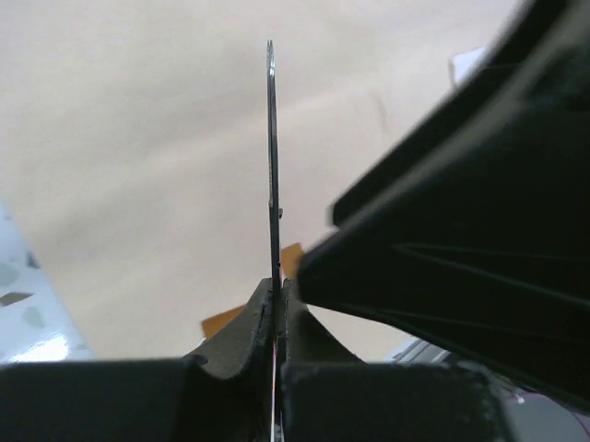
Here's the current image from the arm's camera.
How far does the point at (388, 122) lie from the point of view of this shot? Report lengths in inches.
Its depth is about 14.3 in.
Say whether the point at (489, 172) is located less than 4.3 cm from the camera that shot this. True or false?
False
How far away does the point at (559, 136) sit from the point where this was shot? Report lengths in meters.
The depth is 0.062 m.
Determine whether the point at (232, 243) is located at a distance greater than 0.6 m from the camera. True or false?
False
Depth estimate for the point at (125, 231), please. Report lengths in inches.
Around 10.2 in.
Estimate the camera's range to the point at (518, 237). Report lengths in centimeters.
7.4 cm.
